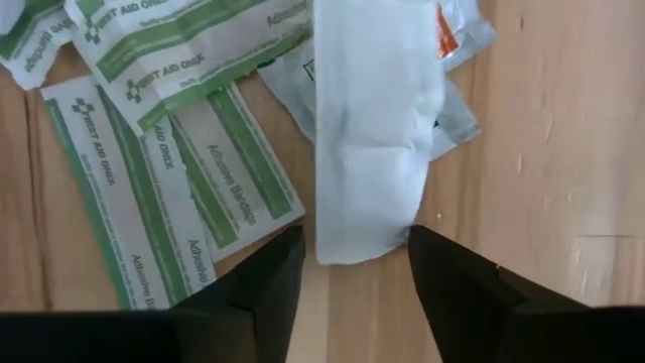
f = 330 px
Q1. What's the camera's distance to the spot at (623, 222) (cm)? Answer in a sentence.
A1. Along the camera's viewing axis, the spot at (623, 222) is 11.1 cm out.

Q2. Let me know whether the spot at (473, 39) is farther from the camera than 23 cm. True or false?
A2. false

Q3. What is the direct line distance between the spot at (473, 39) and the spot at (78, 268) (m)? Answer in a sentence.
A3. A straight line from the spot at (473, 39) to the spot at (78, 268) would be 0.141 m long.

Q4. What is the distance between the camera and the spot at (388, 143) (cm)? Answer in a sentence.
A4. Seen from the camera, the spot at (388, 143) lies at a depth of 8.8 cm.

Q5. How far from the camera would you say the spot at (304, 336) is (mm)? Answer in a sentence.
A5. The estimated depth of the spot at (304, 336) from the camera is 105 mm.

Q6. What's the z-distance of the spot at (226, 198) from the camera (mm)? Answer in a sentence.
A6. From where the picture was taken, the spot at (226, 198) is about 97 mm away.

